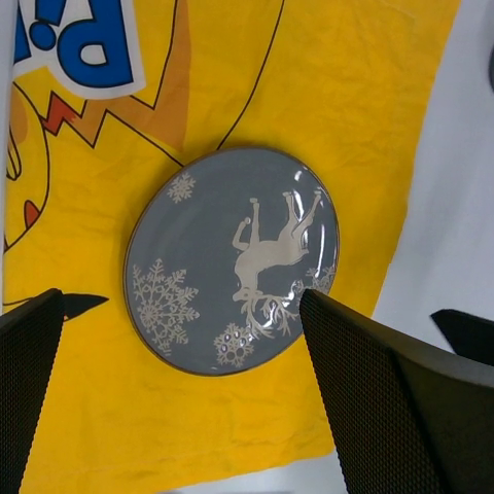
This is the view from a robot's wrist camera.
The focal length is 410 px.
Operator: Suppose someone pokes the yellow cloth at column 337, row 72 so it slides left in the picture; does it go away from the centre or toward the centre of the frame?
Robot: toward the centre
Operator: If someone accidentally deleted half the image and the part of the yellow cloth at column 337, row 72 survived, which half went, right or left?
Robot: left
